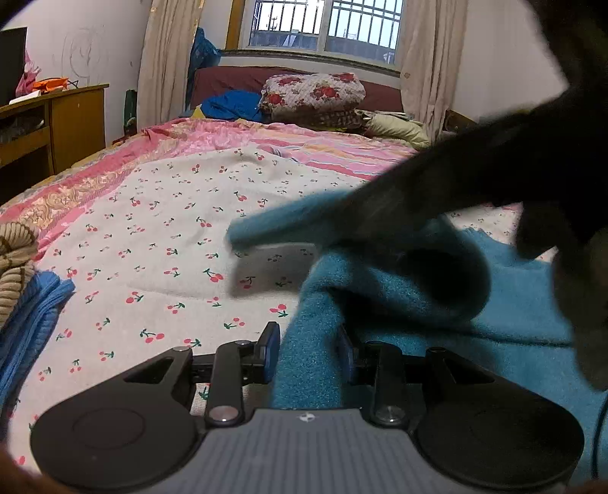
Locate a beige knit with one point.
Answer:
(15, 262)

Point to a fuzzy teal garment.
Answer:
(418, 300)

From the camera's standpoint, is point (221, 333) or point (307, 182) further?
point (307, 182)

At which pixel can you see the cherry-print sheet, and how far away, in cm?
[151,227], 26.1 cm

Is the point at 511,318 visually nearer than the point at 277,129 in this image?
Yes

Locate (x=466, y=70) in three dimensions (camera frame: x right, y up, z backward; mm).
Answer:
(1305, 1611, -1641)

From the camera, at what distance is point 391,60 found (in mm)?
1799

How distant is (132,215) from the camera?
28.1 centimetres

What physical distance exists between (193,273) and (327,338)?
4.76 inches

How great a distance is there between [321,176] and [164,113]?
5.946 feet

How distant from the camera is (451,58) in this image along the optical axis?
5.149 ft

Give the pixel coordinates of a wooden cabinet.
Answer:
(57, 121)

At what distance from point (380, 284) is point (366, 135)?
159.7 cm

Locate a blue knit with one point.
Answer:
(30,323)

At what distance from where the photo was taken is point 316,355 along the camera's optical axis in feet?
0.46

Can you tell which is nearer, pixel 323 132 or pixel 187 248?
pixel 187 248

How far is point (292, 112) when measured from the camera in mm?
1407

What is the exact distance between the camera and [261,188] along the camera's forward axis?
0.37 m

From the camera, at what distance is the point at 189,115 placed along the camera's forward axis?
1.54 metres

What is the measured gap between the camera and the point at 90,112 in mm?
799

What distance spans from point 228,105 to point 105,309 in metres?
1.75

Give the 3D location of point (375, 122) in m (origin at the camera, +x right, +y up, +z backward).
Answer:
(0.388, 0.828, -1.450)
